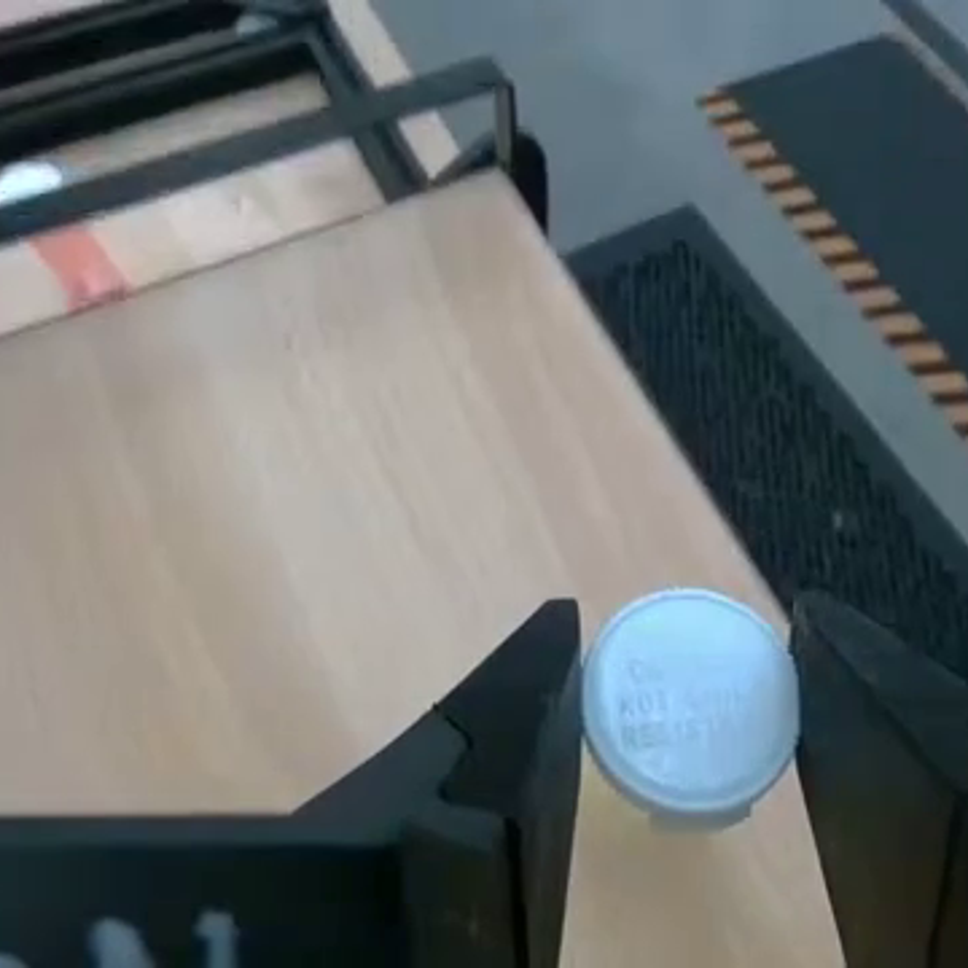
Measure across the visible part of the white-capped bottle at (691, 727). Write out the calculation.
Actual size ~ 2.6 cm
Opposite edges: (691, 587), (691, 821)
Size in pixels = 821 - 587 = 234 px
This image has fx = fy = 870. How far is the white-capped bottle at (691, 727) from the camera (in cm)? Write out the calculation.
Depth = focal length * actual size / size in pixels = 870 * 2.6 / 234 = 9.7 cm
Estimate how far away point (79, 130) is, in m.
0.435
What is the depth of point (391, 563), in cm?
18.5
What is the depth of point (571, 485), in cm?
19.5
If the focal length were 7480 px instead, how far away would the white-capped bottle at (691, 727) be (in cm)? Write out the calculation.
Depth = focal length * actual size / size in pixels = 7480 * 2.6 / 234 = 83.1 cm
